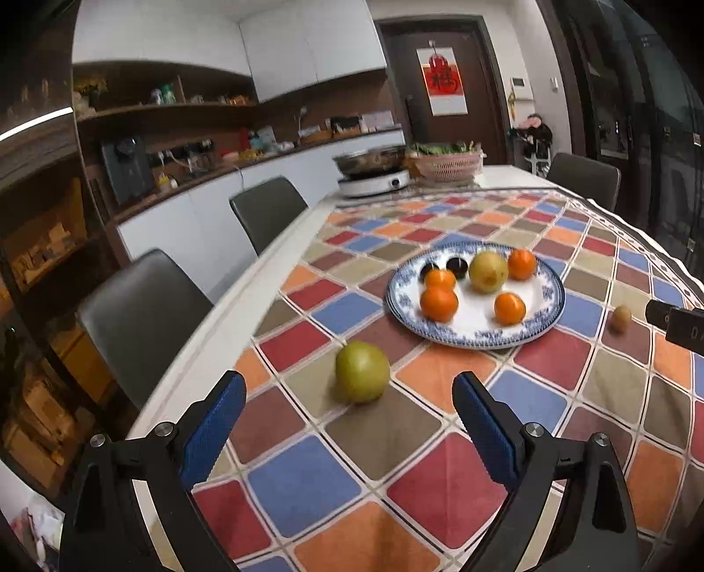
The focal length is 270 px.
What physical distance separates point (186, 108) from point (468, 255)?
1.704 m

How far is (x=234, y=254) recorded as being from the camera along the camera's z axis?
1.185m

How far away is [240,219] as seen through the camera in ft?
2.585

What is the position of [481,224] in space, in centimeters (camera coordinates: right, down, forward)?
(25.2, -14.2, 45.8)

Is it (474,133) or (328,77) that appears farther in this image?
(474,133)

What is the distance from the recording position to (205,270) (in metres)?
1.002

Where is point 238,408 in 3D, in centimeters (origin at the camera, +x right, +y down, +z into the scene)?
(-4.6, 4.6, 10.0)

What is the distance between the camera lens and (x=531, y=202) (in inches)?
20.66

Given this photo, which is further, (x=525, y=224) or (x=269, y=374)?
(x=525, y=224)

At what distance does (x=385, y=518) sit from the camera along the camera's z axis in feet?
0.418

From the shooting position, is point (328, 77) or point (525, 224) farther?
point (328, 77)

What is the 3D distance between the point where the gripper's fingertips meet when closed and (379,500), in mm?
98

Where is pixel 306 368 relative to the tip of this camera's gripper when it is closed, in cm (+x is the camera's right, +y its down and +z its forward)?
(-4.2, 3.4, 13.1)

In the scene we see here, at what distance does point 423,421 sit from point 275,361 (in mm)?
167

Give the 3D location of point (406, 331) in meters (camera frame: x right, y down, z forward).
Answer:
(0.059, 0.033, 0.273)

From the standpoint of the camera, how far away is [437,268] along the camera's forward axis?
325 mm

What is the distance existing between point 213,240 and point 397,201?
799 millimetres

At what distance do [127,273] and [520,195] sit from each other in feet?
3.630

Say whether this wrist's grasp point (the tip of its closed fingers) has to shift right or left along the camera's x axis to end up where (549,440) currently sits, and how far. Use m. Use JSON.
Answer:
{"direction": "right", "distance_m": 0.059}

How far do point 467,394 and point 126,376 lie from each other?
747mm

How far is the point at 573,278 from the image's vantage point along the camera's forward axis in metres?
0.265

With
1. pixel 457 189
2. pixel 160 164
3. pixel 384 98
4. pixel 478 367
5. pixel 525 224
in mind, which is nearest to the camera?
pixel 478 367

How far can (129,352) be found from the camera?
0.518 meters

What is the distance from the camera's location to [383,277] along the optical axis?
374 millimetres

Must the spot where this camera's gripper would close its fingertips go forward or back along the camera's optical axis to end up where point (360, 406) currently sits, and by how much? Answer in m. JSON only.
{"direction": "forward", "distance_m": 0.079}

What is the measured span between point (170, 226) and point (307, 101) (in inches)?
66.74

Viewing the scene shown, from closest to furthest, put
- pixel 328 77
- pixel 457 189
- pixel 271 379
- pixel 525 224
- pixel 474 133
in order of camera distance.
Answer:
pixel 271 379
pixel 525 224
pixel 457 189
pixel 328 77
pixel 474 133
